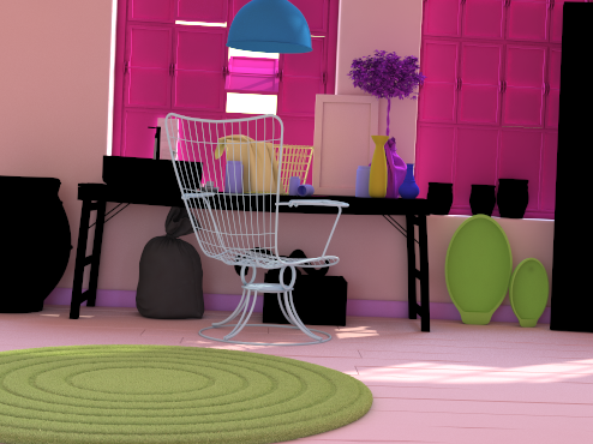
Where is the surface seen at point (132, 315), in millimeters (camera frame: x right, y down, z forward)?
(-1030, 587, 6772)

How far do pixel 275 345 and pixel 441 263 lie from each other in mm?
1852

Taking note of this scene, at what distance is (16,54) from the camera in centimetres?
708

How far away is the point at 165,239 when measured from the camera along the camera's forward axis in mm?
6673

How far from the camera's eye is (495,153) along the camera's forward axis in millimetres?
7398

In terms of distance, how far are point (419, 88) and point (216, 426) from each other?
423cm

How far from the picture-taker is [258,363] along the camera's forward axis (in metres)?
4.92

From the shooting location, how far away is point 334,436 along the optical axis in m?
3.77

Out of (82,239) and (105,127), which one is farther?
(105,127)

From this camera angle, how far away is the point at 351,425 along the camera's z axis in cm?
394

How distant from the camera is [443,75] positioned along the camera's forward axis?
736cm

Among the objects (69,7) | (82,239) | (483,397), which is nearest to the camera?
(483,397)

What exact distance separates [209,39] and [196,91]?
371mm

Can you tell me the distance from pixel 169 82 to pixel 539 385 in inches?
141

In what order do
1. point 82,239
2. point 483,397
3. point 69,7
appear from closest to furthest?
point 483,397 < point 82,239 < point 69,7

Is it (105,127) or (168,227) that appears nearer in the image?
(168,227)

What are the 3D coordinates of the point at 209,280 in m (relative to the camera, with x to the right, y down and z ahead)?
(-0.58, 0.39, 7.17)

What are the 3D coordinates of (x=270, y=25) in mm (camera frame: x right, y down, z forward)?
(-148, -1147, 6242)

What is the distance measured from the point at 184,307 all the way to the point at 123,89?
166 cm

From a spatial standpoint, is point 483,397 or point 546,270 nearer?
point 483,397

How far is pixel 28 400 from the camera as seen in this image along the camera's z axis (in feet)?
12.9

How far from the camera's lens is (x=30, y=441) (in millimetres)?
3481

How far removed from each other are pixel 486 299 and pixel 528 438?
10.8 ft
